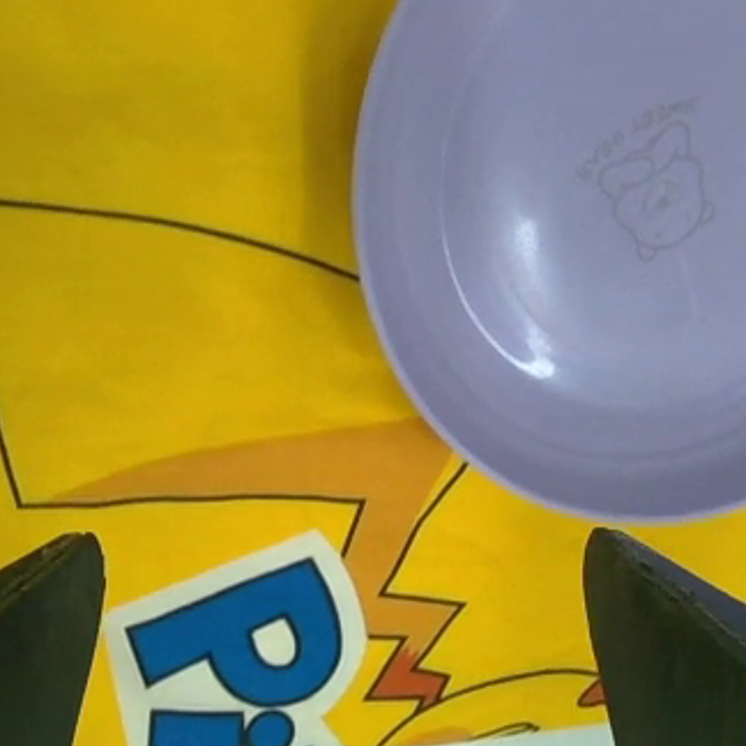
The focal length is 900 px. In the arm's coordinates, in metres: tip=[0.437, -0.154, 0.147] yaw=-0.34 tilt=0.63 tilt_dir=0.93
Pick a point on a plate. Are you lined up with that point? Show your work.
Plate: pixel (691, 206)
Going straight down, the gripper lands at: (256, 391)
Offset right in the picture ≈ 0.131 m
Offset up in the picture ≈ 0.052 m
Picture right, in the arm's axes = (cos(yaw), sin(yaw)) = (cos(-0.34), sin(-0.34)) = (0.943, -0.333)
Picture up, in the arm's axes = (-sin(yaw), cos(yaw)) = (0.333, 0.943)
Move = offset right × picture right + offset up × picture up = 0.131 × (0.943, -0.333) + 0.052 × (0.333, 0.943) = (0.141, 0.005) m
Goal = tip + move = (0.437, -0.154) + (0.141, 0.005) = (0.578, -0.149) m
Length of the move = √(0.141² + 0.005²) = 0.141 m
Lined up (within 0.02 m)? 0.141 ≥ 0.02, so no
